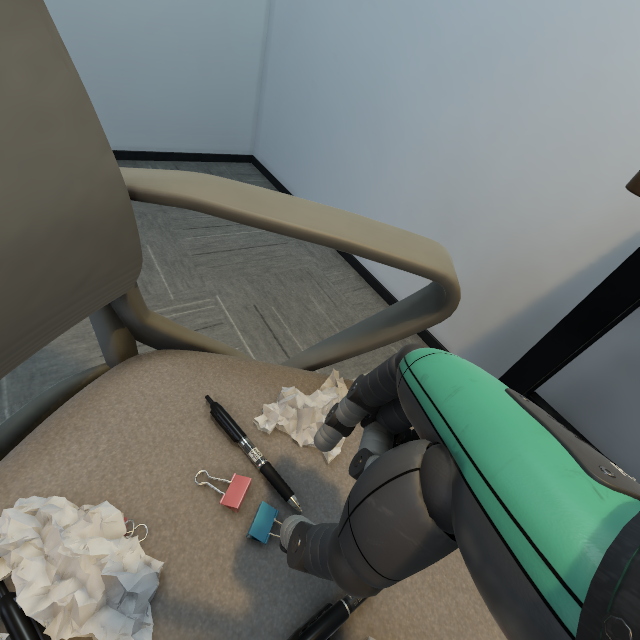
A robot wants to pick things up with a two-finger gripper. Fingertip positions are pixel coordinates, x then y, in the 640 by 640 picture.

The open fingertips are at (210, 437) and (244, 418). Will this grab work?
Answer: Yes

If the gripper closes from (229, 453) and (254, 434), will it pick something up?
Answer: Yes

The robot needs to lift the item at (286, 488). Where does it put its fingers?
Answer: [[240, 463], [259, 438]]

